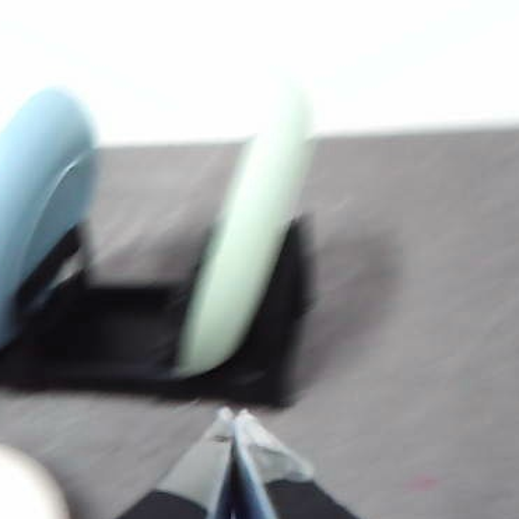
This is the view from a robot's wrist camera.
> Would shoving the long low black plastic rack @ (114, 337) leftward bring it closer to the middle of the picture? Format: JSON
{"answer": "no"}
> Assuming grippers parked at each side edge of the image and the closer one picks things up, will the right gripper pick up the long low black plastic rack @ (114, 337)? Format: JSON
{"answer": "no"}
